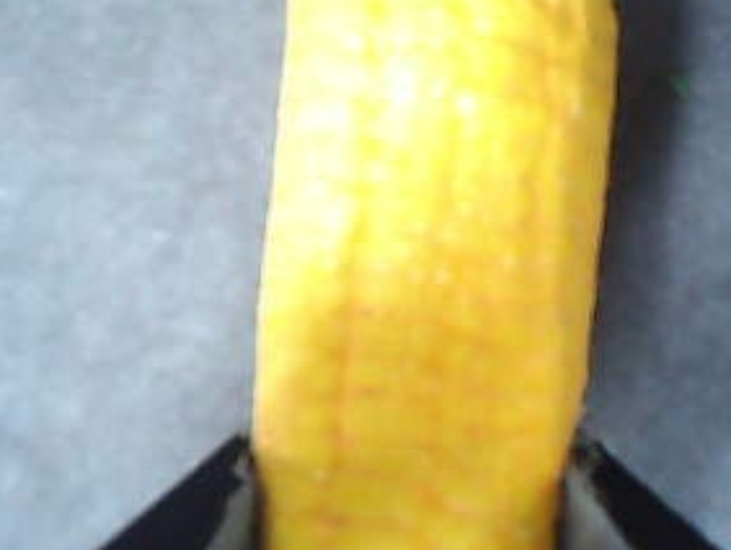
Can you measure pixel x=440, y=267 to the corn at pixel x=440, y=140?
Approximately 0.012 meters.

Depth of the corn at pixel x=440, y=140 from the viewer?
It's 0.112 meters away.

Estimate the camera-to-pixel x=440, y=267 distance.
The depth is 0.113 meters.

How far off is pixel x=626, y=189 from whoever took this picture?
That's 0.147 meters.

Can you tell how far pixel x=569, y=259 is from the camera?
0.117 meters from the camera.

